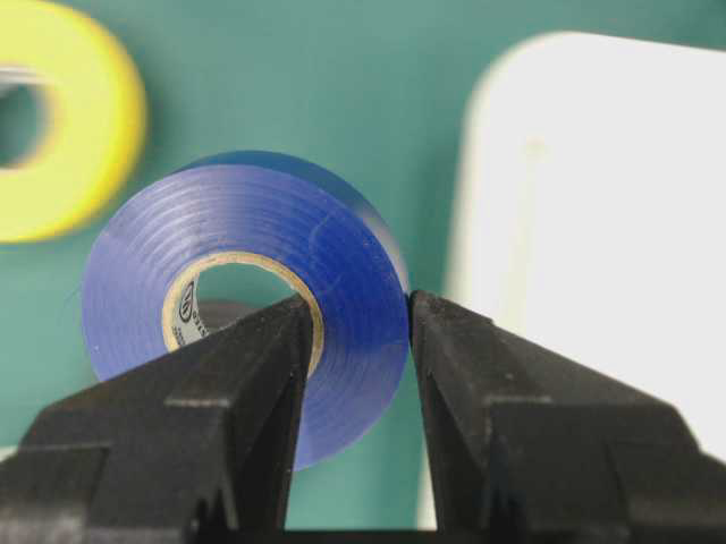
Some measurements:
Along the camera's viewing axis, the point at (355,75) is 25.7 cm out.
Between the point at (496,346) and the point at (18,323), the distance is 18.6 cm.
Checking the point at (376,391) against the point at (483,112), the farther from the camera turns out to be the point at (483,112).
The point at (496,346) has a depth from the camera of 10.9 cm.
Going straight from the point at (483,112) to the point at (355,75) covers 5.4 cm.
